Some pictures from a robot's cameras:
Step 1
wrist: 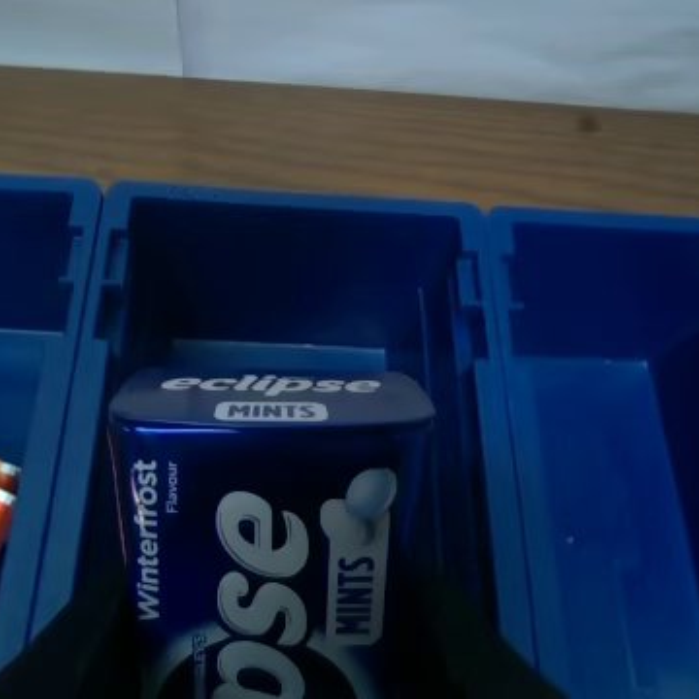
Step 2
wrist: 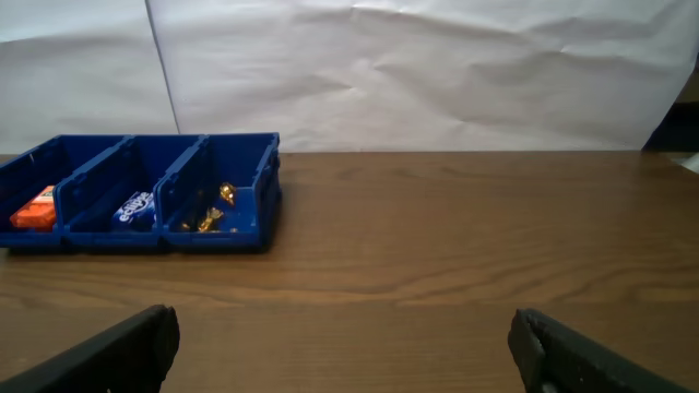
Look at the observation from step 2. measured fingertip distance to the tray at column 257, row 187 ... 27.6 cm
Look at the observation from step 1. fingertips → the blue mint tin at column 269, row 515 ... 3.2 cm
